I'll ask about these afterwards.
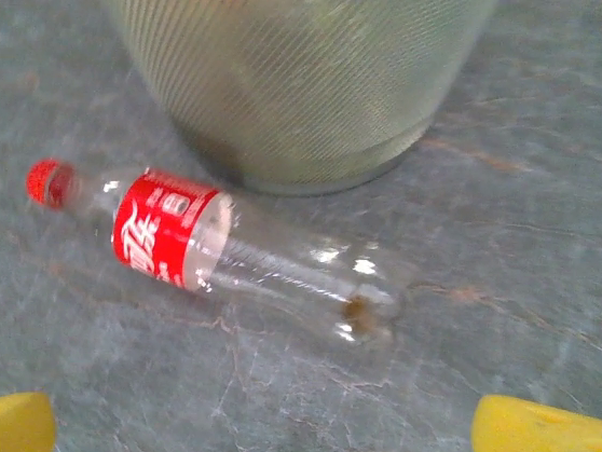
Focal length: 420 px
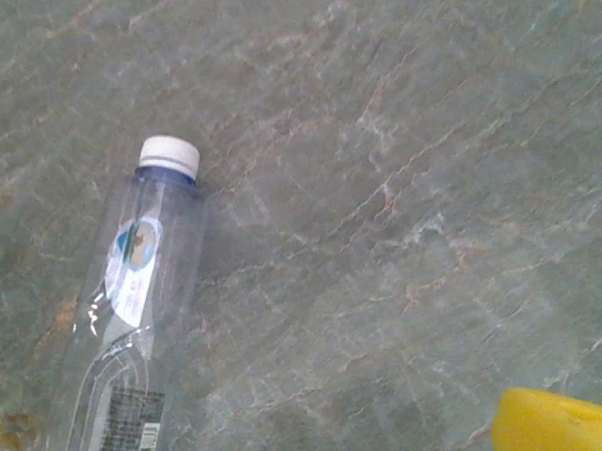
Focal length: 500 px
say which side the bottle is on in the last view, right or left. left
